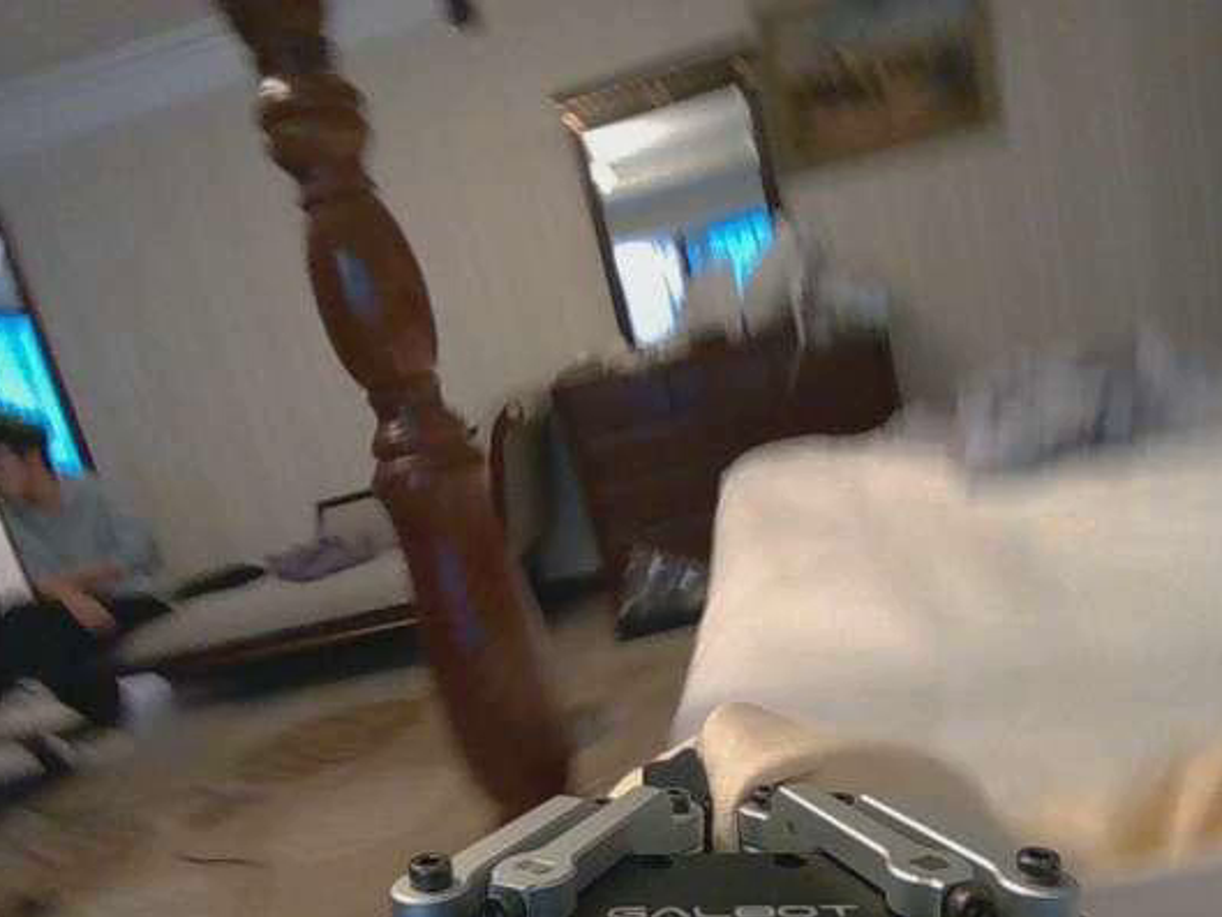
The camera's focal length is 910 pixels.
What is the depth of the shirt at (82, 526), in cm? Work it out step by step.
Physical size ≈ 31.9 cm
Edges: (82, 479), (82, 569)
Apparent size = 569 − 479 = 90 px
Depth = focal length × physical size ÷ apparent size = 910 × 31.9 ÷ 90 = 322.5 cm
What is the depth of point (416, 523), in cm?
67.9
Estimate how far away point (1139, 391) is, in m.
1.13
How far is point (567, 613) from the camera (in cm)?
366.6
